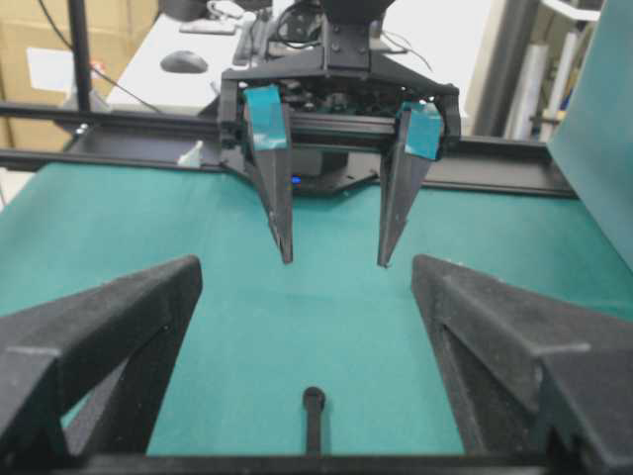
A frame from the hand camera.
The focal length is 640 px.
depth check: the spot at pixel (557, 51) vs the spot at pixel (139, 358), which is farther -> Farther: the spot at pixel (557, 51)
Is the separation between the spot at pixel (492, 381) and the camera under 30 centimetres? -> yes
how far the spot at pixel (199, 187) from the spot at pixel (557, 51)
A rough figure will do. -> My estimate is 249 centimetres.
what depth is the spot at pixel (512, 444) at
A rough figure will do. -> 11 centimetres or so.
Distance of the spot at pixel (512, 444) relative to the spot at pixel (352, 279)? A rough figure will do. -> Somewhere around 53 centimetres.
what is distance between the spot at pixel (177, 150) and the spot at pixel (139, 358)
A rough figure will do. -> About 78 centimetres, straight-line.
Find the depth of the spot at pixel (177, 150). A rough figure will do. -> Estimated at 88 centimetres.
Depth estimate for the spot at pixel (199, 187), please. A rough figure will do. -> 79 centimetres from the camera.
